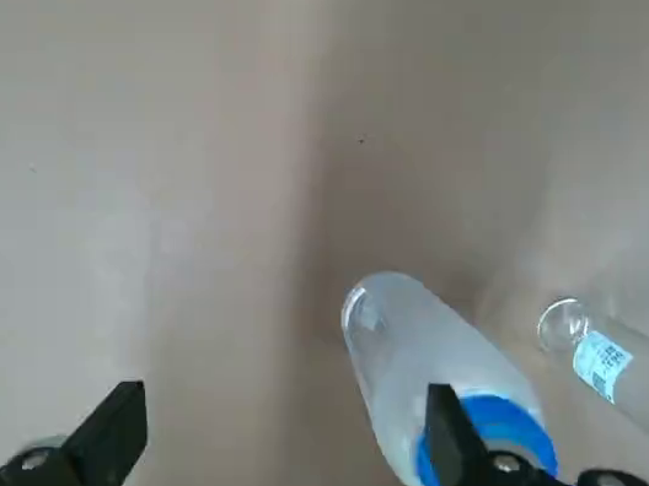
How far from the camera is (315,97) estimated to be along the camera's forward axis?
41.5 centimetres

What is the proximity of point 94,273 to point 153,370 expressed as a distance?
0.354 feet

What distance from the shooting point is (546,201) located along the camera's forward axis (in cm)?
44.8

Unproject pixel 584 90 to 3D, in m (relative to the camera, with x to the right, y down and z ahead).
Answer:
(0.234, -0.138, 0.429)

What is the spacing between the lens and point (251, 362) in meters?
0.460

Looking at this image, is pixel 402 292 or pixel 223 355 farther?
pixel 223 355

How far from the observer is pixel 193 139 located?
41.5cm

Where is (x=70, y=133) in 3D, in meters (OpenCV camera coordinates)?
(-0.221, -0.096, 0.406)

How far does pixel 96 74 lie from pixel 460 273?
0.371 m

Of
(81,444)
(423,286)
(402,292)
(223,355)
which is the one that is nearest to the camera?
(81,444)

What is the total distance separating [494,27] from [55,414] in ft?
1.783

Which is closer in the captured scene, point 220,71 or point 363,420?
point 220,71

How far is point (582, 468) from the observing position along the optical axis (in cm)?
51.0

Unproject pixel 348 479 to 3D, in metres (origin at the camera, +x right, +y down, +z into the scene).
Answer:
(0.025, 0.244, 0.493)

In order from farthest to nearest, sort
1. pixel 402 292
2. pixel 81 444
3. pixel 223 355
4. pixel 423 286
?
pixel 223 355 → pixel 423 286 → pixel 402 292 → pixel 81 444

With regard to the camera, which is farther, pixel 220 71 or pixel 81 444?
pixel 220 71

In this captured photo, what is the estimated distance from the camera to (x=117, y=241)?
0.428 metres

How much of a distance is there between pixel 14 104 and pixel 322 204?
11.01 inches

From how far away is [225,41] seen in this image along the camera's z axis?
401mm

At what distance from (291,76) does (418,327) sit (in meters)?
0.239

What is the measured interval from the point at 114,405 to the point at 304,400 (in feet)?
1.210

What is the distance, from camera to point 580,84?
1.403ft

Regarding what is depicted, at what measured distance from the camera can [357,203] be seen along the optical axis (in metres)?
0.436
